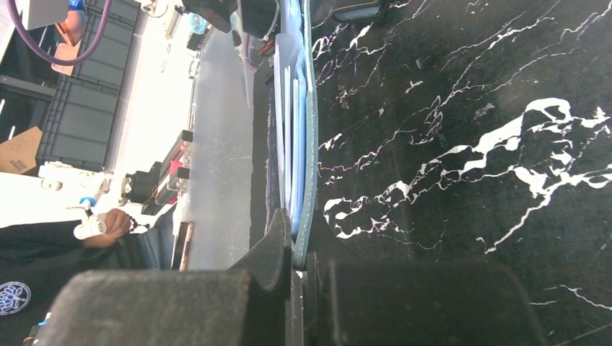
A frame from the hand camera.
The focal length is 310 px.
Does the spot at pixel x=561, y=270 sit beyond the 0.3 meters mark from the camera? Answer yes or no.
no
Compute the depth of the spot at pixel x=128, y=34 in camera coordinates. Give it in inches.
~95.4 inches
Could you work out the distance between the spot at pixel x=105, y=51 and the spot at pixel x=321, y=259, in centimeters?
~281.0 centimeters
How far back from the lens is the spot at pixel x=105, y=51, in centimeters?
~227.8 centimeters
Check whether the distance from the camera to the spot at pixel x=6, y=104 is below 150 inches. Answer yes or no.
yes
